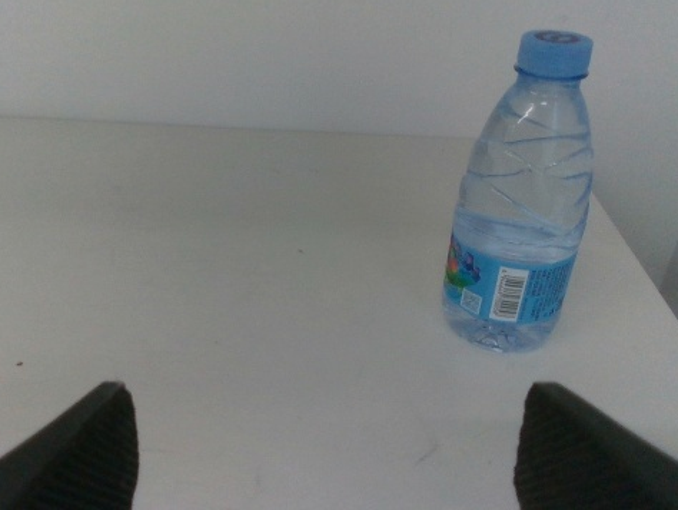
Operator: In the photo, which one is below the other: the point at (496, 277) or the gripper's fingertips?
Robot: The gripper's fingertips appear below the point at (496, 277) in the photo.
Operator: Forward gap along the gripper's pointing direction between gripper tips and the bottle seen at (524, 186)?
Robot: Estimated 20.5 centimeters.
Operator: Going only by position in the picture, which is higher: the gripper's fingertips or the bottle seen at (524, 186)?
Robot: In the picture, the bottle seen at (524, 186) appears higher than the gripper's fingertips.
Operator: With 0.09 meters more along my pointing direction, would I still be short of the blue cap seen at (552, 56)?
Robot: Yes.
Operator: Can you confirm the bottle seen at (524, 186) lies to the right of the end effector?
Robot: Yes.
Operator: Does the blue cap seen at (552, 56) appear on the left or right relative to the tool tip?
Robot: Right.
